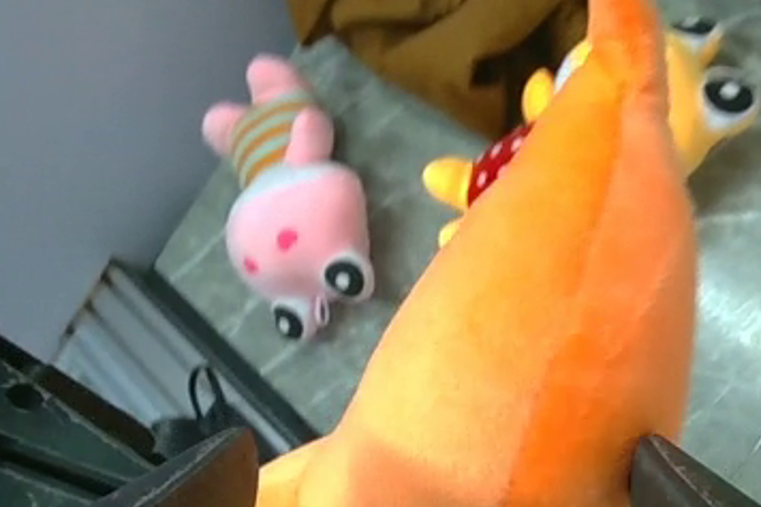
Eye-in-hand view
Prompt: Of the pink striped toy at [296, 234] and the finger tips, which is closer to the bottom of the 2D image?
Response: The finger tips

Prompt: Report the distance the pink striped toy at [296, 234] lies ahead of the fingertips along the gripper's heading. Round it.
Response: 0.34 meters

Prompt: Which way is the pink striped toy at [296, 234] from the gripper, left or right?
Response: Left

